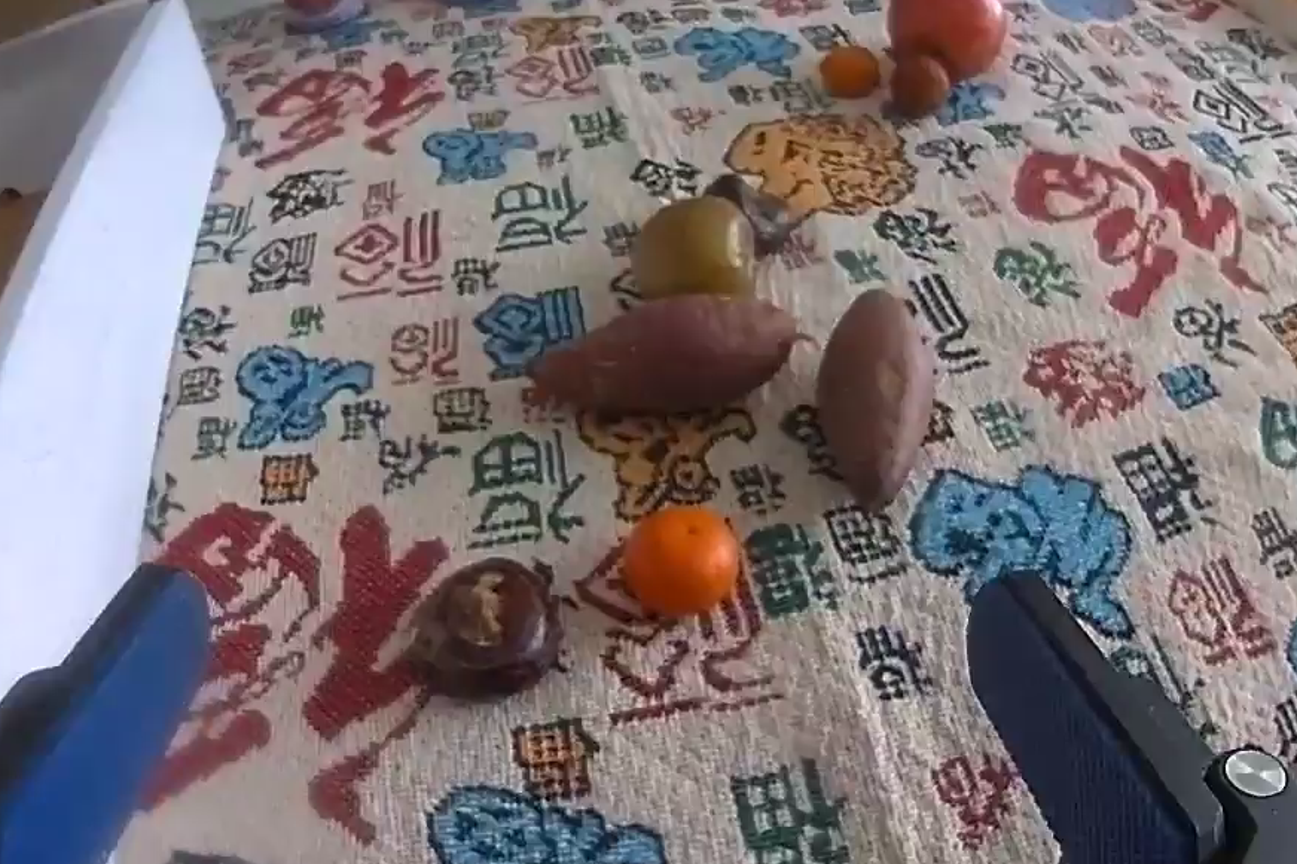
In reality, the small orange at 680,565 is 1.4 in wide.
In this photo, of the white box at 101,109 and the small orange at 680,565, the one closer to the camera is the small orange.
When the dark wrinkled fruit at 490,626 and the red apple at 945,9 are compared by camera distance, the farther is the red apple.
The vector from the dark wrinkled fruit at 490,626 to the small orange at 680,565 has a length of 2.2 in.
